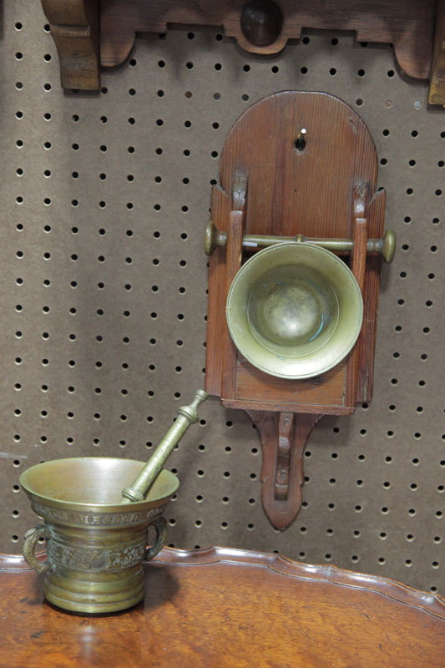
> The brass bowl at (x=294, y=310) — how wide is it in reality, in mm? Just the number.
119
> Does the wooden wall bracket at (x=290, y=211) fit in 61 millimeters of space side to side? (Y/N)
N
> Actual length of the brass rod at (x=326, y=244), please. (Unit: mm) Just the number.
166
